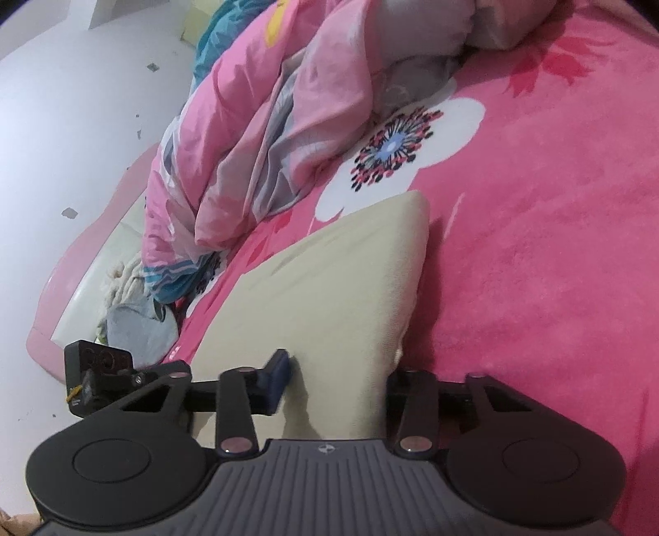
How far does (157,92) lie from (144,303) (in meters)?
1.607

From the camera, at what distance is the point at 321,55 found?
30.1cm

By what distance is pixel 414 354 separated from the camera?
13.6 centimetres

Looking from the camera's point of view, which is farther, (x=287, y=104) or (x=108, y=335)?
(x=108, y=335)

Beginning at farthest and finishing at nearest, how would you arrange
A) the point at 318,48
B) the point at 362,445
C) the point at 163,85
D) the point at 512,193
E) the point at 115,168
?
the point at 163,85, the point at 115,168, the point at 318,48, the point at 512,193, the point at 362,445

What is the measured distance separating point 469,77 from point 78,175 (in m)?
1.745

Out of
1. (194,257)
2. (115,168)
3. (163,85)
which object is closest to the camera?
(194,257)

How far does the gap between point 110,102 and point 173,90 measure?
0.464 m

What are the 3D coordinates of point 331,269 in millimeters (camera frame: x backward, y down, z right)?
(-157, -6, 2)

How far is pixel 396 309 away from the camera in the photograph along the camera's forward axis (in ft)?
0.375

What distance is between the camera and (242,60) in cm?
37.3

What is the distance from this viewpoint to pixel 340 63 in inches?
11.40

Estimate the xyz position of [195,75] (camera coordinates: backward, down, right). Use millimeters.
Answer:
(-577, -506, -324)

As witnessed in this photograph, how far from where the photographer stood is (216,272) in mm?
703

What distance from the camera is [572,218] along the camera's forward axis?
10.4 cm

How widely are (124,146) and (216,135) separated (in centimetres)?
139.9

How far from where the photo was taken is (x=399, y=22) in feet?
0.718

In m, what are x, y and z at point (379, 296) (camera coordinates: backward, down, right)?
(-0.119, 0.006, 0.020)

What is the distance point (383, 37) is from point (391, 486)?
36.0 centimetres

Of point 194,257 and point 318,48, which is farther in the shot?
point 194,257

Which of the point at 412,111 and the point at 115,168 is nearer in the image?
the point at 412,111

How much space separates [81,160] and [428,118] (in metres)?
1.746

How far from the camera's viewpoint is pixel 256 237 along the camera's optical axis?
0.556 metres
